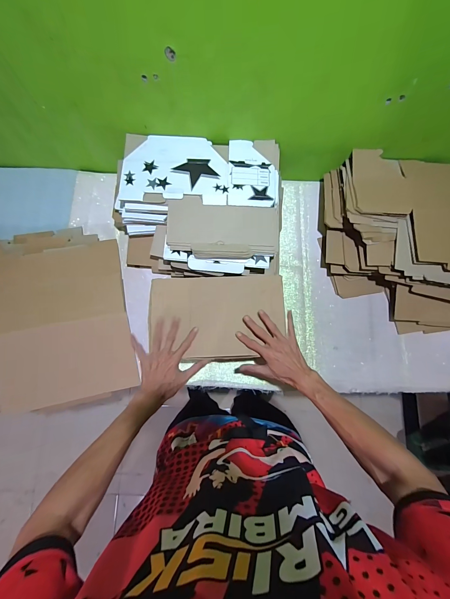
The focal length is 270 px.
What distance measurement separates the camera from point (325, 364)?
72.8 centimetres

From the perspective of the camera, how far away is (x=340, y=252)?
2.390 feet

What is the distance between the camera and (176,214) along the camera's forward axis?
0.656 meters

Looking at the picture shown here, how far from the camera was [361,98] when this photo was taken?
57.8 centimetres

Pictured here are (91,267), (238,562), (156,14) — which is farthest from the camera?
(91,267)

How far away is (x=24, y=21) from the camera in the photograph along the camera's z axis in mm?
464

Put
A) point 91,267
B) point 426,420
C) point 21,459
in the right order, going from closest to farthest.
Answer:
point 91,267
point 426,420
point 21,459

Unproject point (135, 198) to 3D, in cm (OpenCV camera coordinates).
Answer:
(-21.9, -24.8, 65.6)

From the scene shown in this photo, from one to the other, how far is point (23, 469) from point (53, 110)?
5.622 feet

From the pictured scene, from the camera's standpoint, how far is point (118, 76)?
547 mm

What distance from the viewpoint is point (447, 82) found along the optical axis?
0.533 meters

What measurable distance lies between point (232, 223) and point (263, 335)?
0.283 meters

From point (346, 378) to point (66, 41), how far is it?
3.121ft

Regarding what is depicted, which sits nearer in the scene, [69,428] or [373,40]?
[373,40]

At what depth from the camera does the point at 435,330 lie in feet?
2.450

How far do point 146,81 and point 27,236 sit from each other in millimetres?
509

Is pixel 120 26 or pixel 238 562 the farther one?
pixel 120 26

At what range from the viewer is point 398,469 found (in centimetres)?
37.5

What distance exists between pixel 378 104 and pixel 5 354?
1.052m

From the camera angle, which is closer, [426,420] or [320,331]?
[320,331]

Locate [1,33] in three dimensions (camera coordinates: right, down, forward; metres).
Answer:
(-0.403, -0.482, 0.484)

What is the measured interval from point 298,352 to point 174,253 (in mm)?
381

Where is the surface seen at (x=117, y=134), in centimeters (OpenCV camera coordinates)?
(-28.2, -43.4, 70.1)
